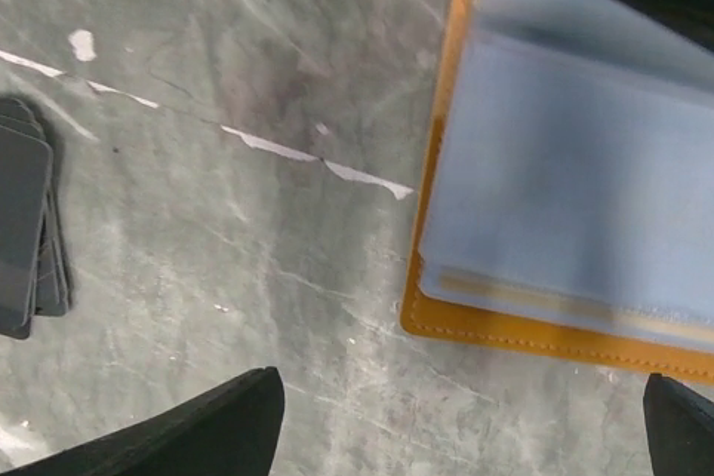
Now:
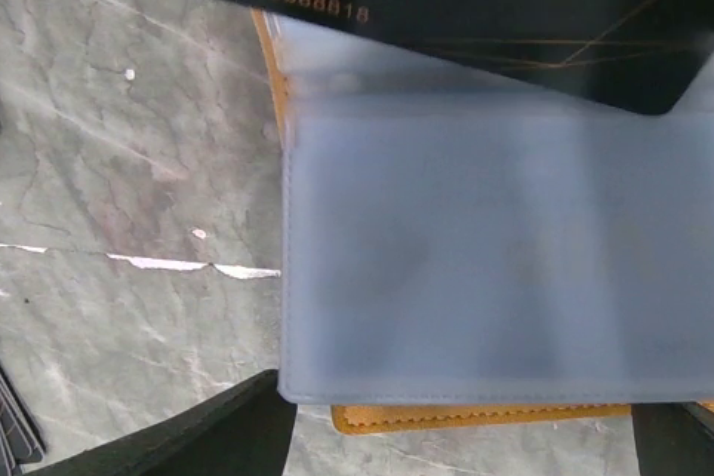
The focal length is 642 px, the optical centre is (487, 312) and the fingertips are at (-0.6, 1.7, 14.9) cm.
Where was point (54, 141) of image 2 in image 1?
[212, 8]
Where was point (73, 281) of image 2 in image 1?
[174, 142]
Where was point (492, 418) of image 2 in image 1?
[535, 349]
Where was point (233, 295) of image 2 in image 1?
[331, 193]
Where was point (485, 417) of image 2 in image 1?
[529, 347]
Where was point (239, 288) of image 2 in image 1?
[339, 187]
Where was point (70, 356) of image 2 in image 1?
[138, 215]
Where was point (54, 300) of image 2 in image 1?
[146, 156]
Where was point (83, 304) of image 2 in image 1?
[175, 167]
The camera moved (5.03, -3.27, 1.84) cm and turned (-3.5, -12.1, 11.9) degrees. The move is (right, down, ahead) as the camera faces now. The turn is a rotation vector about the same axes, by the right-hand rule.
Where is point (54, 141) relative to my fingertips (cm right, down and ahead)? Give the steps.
In image 1: (212, 8)
Lens distortion: small
Without the rotation = (212, 8) rotated by (3.5, 12.1, -11.9) degrees = (299, 31)
Shift in x = 299 - 54 = 245 px
Pixels from centre = 299 - 487 = -188 px
Depth = (focal length · move right - pixels from centre · move ahead) / shift = (642 · 5.03 - (-188) · 1.84) / 245 = (3229.26 - (-345.92)) / 245 = 3575.18 / 245 = 14.6 cm
Right of the camera ≈ -10.0 cm
Down from the camera ≈ -3.9 cm
Offset = (right, down, depth) - fingertips = (-10.0, -3.9, 14.6) - (-0.6, 1.7, 14.9) = (-9.4, -5.6, -0.3) cm
If I closed now, would that point be between the fingertips? no
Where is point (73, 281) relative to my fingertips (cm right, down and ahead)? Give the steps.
In image 1: (174, 142)
Lens distortion: small
Without the rotation = (174, 142) rotated by (3.5, 12.1, -11.9) degrees = (295, 166)
Shift in x = 295 - 73 = 222 px
Pixels from centre = 295 - 487 = -192 px
Depth = (focal length · move right - pixels from centre · move ahead) / shift = (642 · 5.03 - (-192) · 1.84) / 222 = (3229.26 - (-353.28)) / 222 = 3582.54 / 222 = 16.1 cm
Right of the camera = (x - centre x) · depth / focal length = (73 - 487) · 16.1 / 642 = -10.4 cm
Down from the camera = (y - centre y) · depth / focal length = (281 - 312) · 16.1 / 642 = -0.8 cm
Offset = (right, down, depth) - fingertips = (-10.4, -0.8, 16.1) - (-0.6, 1.7, 14.9) = (-9.8, -2.5, 1.2) cm
If I closed now, would that point be between the fingertips? no
